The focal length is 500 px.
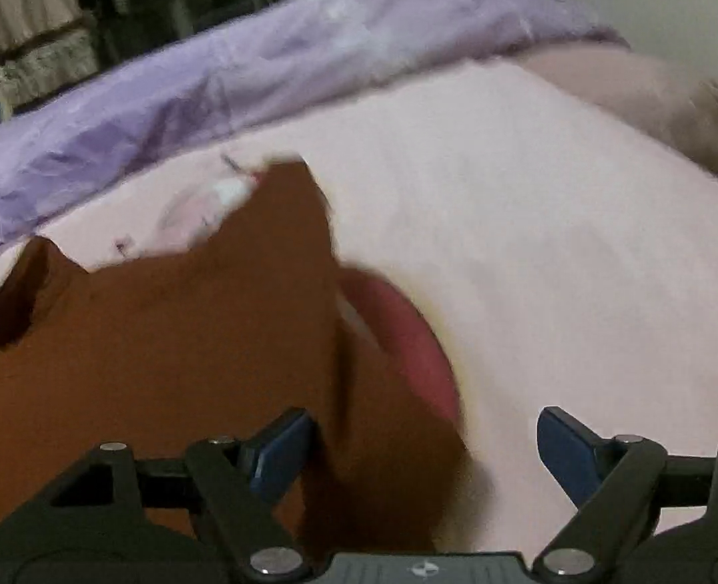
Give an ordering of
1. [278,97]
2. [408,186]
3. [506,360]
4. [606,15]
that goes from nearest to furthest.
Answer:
[506,360]
[408,186]
[278,97]
[606,15]

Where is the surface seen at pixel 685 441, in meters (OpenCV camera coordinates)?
(0.128, 0.060, 0.159)

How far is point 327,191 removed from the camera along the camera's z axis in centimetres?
39.0

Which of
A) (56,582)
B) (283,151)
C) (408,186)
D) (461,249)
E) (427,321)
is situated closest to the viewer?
(56,582)

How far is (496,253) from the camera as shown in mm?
280

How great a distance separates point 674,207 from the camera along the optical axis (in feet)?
0.875

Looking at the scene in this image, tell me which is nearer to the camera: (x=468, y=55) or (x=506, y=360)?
(x=506, y=360)

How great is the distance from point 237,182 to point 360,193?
0.462ft

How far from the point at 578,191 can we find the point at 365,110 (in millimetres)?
277

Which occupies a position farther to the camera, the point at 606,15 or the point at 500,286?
the point at 606,15

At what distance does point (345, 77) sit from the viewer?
0.551m

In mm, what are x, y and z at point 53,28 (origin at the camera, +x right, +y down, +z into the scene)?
(-1534, -1259, 1831)

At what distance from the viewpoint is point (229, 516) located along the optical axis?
69 millimetres

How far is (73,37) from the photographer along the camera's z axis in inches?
75.05

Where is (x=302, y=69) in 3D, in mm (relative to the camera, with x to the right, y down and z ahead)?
(-74, -269, 559)

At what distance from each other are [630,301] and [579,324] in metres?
0.031

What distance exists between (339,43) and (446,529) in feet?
1.976

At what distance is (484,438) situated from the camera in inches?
7.67

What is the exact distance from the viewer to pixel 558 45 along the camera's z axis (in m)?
0.576

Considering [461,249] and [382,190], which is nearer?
[461,249]

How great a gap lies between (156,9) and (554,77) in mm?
3331

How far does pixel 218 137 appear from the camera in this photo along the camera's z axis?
1.850 feet

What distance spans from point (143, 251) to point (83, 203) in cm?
24.2
